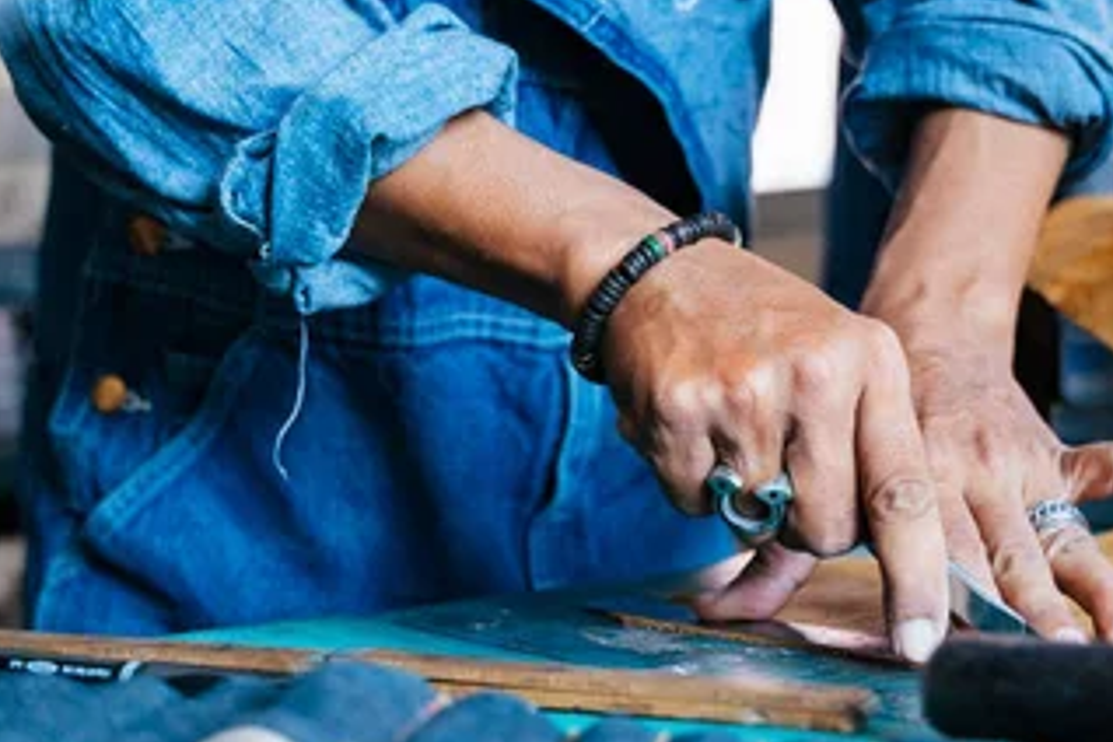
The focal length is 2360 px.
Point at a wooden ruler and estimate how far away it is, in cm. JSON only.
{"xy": [467, 680], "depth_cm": 78.2}
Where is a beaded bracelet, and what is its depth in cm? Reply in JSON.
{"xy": [631, 274], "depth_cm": 83.6}
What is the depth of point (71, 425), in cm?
107.0
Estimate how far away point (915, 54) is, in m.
1.101
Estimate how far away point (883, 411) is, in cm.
81.4
